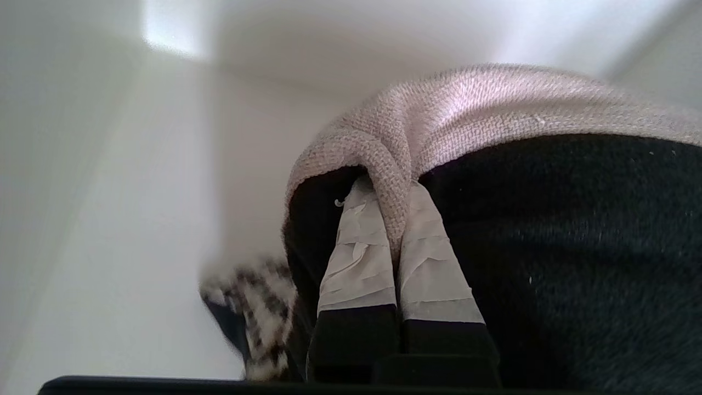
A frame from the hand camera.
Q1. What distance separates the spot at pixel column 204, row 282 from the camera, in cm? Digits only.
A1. 31.9

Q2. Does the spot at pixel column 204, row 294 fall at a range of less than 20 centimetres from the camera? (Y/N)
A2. N

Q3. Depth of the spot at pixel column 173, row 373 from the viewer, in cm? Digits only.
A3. 27.7

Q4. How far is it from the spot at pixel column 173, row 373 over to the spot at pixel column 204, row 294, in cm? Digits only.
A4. 6.6

